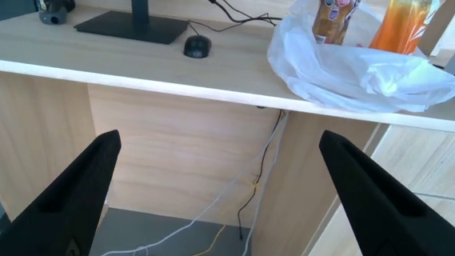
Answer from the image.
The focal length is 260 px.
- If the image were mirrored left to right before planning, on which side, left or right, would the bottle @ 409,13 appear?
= left
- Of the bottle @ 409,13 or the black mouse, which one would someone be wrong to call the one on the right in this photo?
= the black mouse
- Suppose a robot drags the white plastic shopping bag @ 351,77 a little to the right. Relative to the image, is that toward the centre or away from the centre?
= away from the centre
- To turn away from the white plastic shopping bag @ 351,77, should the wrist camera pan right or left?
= left
